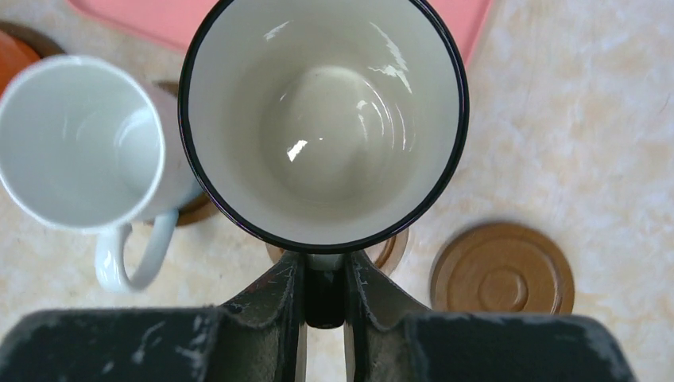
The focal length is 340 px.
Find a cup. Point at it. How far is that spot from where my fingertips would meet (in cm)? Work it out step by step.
Where the fingertips would meet: pixel (328, 240), depth ≈ 14.9 cm
Cup: pixel (323, 93), depth ≈ 13.7 cm
Forward = object depth − fingertip depth = 13.7 − 14.9 = -1.2 cm
Right of the fingertips ≈ -0.1 cm
Down from the fingertips ≈ -6.0 cm
Distance = √(forward² + right² + down²) = √((-1.2)² + (-0.1)² + (-6.0)²) = 6.1 cm
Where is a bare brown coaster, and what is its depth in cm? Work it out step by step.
Position in the image: (501, 272)
Opposite edges: (436, 266), (570, 269)
Apparent span = √((570 − 436)² + (269 − 266)²) = 134 px
Actual span ≈ 10.3 cm
Depth = focal length × actual span ÷ apparent span = 340 × 10.3 ÷ 134 = 26.1 cm
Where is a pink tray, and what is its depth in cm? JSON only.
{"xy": [164, 20], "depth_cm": 25.8}
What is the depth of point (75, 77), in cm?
17.8
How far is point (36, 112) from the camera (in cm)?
18.0
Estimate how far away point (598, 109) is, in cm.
26.7
